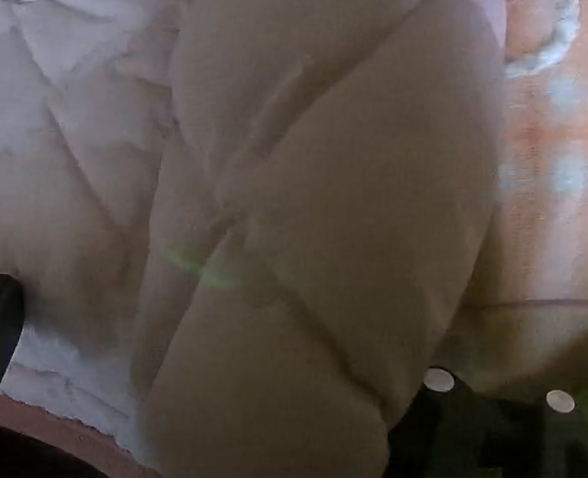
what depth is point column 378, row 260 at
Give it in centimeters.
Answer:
approx. 7.7 cm
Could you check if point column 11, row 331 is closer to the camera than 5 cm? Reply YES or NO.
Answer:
NO
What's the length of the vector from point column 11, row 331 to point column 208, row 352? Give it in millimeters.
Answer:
approx. 53 mm
